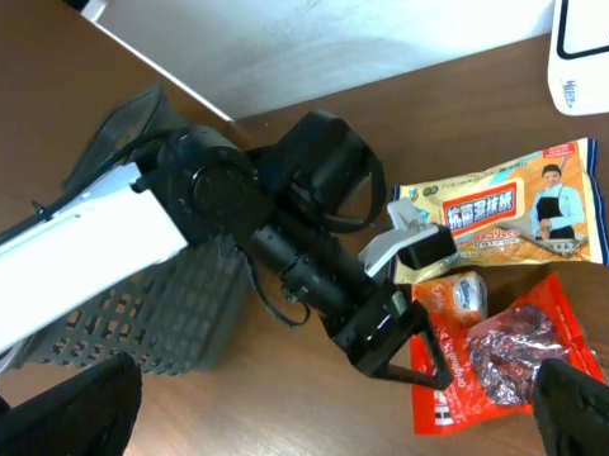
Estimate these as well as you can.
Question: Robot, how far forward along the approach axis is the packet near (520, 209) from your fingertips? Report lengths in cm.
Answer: 30.5cm forward.

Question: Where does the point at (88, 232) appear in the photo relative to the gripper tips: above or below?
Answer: The point at (88, 232) appears above the gripper tips in the photo.

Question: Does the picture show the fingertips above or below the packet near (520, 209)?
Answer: In the picture, the fingertips are below the packet near (520, 209).

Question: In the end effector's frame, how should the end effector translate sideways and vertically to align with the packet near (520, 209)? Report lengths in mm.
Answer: Go 181mm right and 81mm down.

